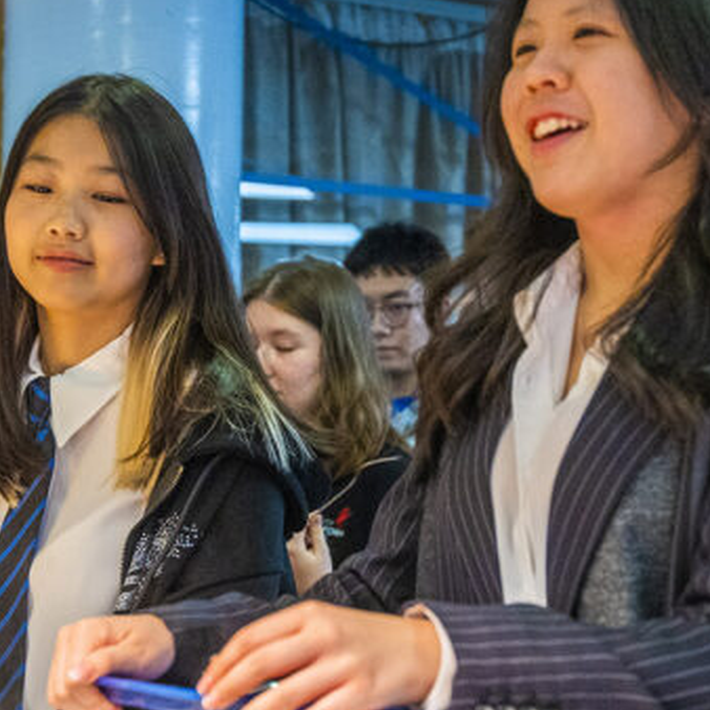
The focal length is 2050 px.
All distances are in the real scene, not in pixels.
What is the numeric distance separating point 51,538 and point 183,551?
6.2 inches

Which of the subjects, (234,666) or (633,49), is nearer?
(234,666)

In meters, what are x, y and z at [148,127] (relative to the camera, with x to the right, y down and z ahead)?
(-0.24, -0.27, 2.39)

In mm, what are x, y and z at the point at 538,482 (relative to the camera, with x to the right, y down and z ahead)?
(154, 107, 1724)

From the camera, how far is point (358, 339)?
390 cm

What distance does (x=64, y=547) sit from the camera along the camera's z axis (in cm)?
214

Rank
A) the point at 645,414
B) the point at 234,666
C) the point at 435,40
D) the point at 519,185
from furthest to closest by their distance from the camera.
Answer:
the point at 435,40, the point at 519,185, the point at 645,414, the point at 234,666

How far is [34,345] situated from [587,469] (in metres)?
0.94

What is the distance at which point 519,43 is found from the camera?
74.7 inches

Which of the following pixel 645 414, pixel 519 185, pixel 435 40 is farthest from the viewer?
pixel 435 40

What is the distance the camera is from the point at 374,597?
6.21 ft

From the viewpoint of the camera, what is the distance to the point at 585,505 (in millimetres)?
1654

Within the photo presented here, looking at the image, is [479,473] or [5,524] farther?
[5,524]

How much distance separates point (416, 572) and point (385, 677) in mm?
427

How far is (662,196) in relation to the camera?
1.80 meters

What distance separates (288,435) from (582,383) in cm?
57

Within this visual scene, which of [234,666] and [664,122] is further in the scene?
[664,122]

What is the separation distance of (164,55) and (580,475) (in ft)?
12.0

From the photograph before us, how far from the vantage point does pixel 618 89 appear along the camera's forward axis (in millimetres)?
1783

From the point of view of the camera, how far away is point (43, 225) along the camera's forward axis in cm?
235

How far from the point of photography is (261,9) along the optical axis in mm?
6161

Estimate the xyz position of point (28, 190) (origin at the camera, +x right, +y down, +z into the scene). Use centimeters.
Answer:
(-38, -19, 240)

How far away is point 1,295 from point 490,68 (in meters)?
0.73
